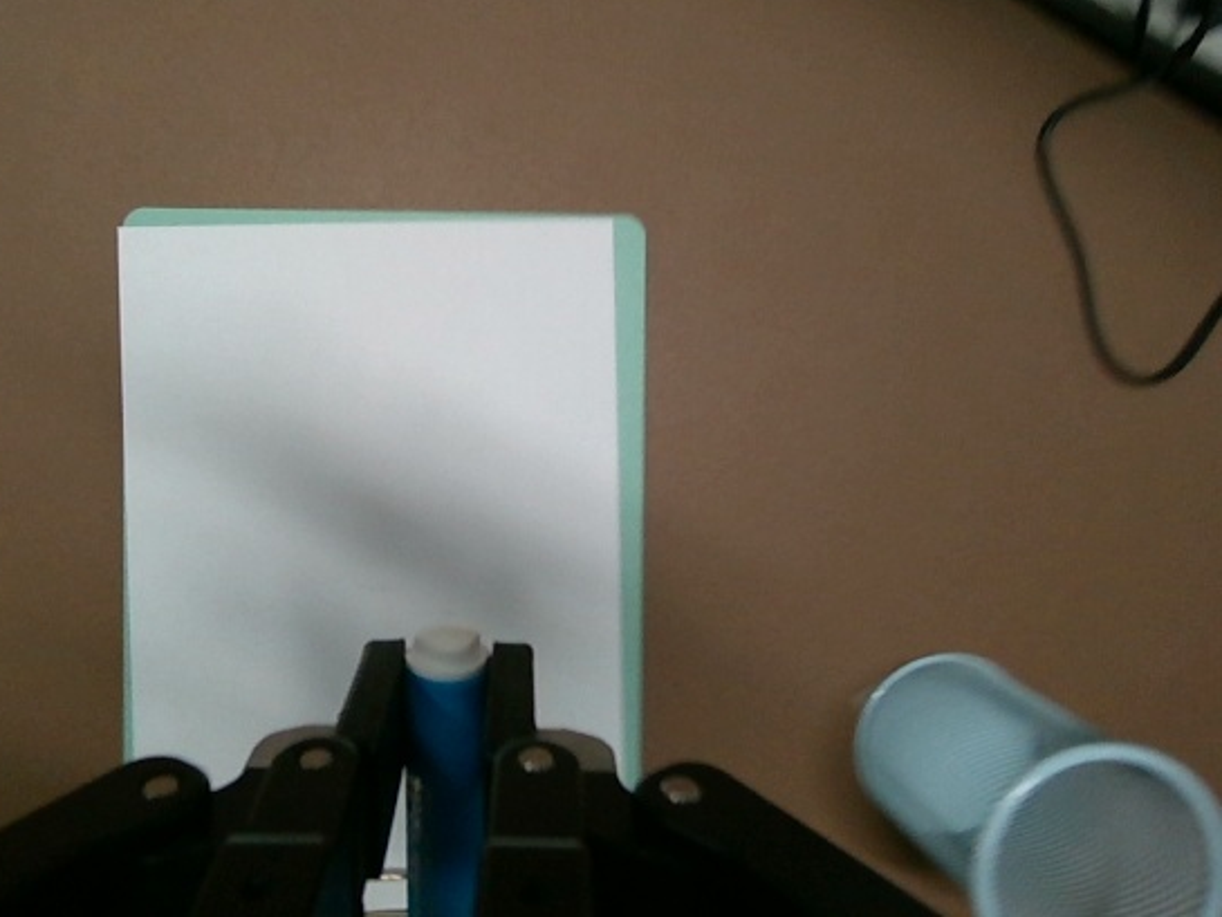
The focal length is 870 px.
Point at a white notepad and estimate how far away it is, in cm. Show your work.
Position in the image: (386, 406)
Opposite edges: (126, 497), (640, 497)
Apparent size = 640 - 126 = 514 px
True size ~ 22.0 cm
Distance from the camera = focal length * true size / apparent size = 870 * 22.0 / 514 = 37.2 cm
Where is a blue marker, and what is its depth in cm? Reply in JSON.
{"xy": [447, 658], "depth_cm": 15.0}
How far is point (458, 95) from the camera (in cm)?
37.3
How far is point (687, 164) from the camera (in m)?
0.380
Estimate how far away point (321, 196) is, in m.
0.370
